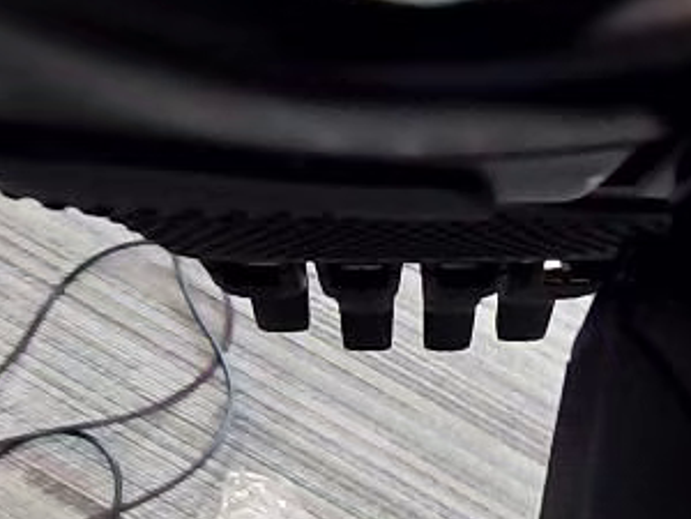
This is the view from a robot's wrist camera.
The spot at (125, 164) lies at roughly 2.3 inches from the camera.
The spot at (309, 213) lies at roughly 2.5 inches from the camera.
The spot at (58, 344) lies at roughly 25.5 inches from the camera.
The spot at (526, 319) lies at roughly 4.9 inches from the camera.
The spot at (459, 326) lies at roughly 6.4 inches from the camera.
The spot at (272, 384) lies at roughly 25.0 inches from the camera.
